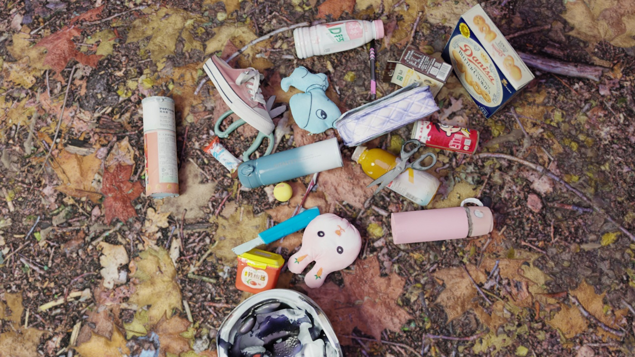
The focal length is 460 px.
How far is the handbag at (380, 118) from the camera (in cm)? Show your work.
Edge pixels: (339, 134), (432, 94)
True size across the view ≈ 20.7 cm
Apparent size = √((432 - 339)² + (134 - 94)²) = 101 px
Depth = focal length × true size / apparent size = 460 × 20.7 / 101 = 94.3 cm
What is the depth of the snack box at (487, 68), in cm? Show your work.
Edge pixels: (456, 23), (512, 97)
True size across the view ≈ 19.0 cm
Apparent size = √((512 - 456)² + (97 - 23)²) = 93 px
Depth = focal length × true size / apparent size = 460 × 19.0 / 93 = 94.0 cm
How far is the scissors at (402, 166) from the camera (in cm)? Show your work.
Edge pixels: (419, 141), (375, 193)
True size across the view ≈ 13.7 cm
Apparent size = √((419 - 375)² + (193 - 141)²) = 68 px
Depth = focal length × true size / apparent size = 460 × 13.7 / 68 = 92.7 cm
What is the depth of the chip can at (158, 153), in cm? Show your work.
Edge pixels: (157, 96), (162, 198)
True size across the view ≈ 22.3 cm
Apparent size = √((162 - 157)² + (198 - 96)²) = 102 px
Depth = focal length × true size / apparent size = 460 × 22.3 / 102 = 100.6 cm
